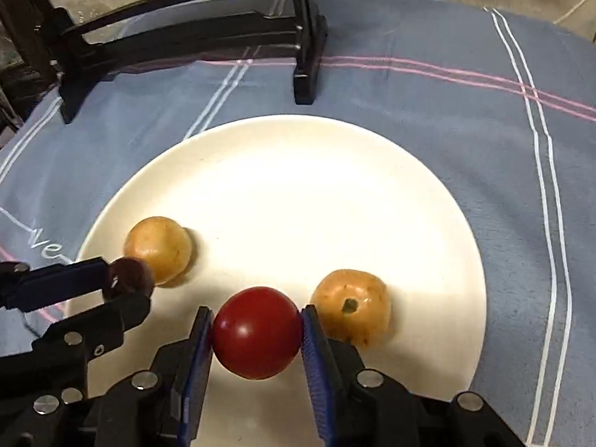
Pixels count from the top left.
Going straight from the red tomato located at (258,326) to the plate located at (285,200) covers 5.5 inches.
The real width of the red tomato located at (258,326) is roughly 1.1 inches.
